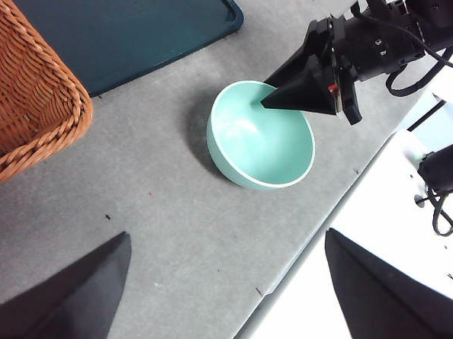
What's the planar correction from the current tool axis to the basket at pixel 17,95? 18.1 cm to the left, 1.6 cm up
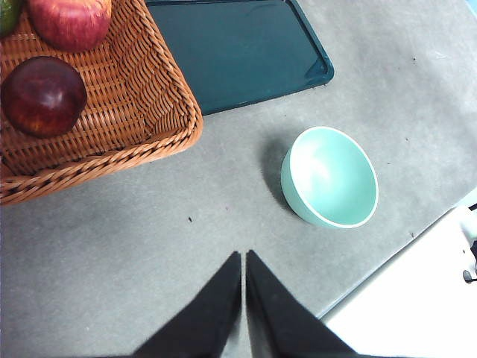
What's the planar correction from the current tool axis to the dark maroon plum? 15.1 cm to the left, 4.1 cm up
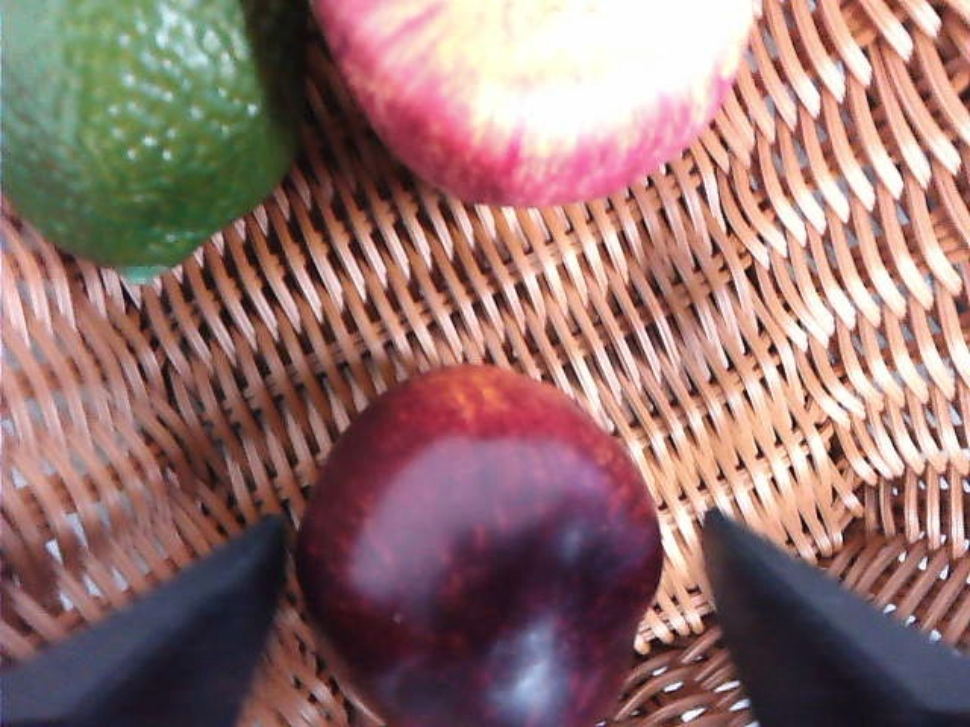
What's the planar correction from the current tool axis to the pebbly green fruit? 5.5 cm to the left, 6.9 cm up
